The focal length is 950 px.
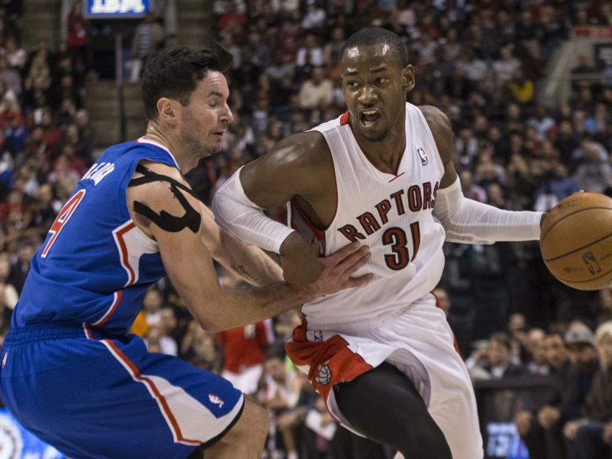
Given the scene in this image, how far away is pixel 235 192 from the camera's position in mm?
3676

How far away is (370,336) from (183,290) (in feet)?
2.96

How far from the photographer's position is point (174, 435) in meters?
3.02

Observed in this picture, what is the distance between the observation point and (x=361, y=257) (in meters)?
3.60

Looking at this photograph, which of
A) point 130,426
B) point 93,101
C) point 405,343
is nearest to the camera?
point 130,426

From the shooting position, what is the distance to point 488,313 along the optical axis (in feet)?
29.4

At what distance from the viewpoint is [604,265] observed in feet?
12.1

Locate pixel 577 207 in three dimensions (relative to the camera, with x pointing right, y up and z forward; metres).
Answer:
(1.08, 0.09, 3.79)

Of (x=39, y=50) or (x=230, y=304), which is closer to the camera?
(x=230, y=304)

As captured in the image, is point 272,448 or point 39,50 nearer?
point 272,448

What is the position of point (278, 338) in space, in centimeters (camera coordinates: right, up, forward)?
(-24, -97, 844)

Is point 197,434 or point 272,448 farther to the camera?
point 272,448

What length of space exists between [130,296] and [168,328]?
5808 mm

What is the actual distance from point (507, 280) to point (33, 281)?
655 cm

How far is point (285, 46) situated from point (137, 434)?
36.9ft

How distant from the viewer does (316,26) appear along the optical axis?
14015 millimetres

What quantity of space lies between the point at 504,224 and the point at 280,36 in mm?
10347

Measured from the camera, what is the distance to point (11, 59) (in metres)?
13.9

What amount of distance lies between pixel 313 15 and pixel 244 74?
158cm

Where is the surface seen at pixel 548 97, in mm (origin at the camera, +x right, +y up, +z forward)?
(3125, 1697, 12205)

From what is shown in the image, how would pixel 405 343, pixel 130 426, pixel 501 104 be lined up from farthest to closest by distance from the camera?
pixel 501 104, pixel 405 343, pixel 130 426

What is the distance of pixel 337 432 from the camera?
686 centimetres

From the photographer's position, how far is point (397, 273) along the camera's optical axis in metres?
3.75
